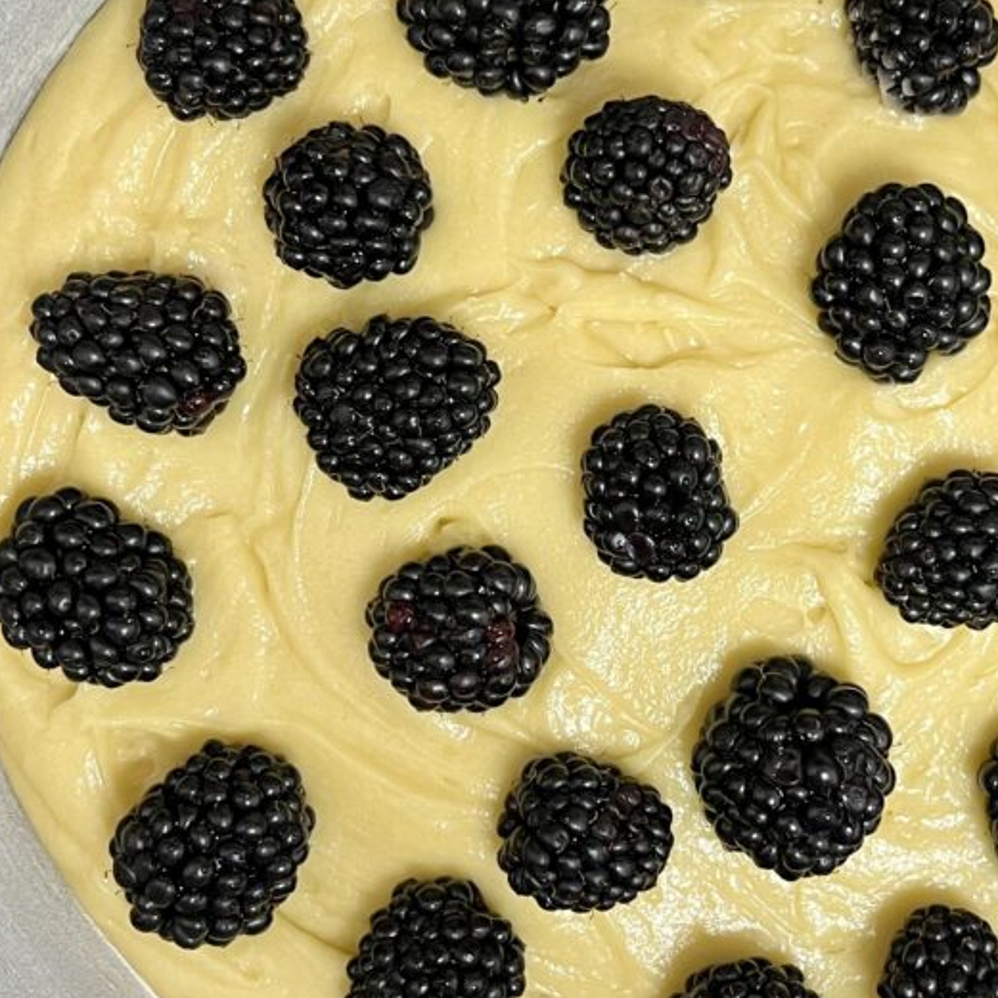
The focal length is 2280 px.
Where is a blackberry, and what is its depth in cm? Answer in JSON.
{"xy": [142, 347], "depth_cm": 28.3}
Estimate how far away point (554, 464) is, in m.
0.305
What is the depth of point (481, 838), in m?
0.309
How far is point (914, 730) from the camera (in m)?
0.309
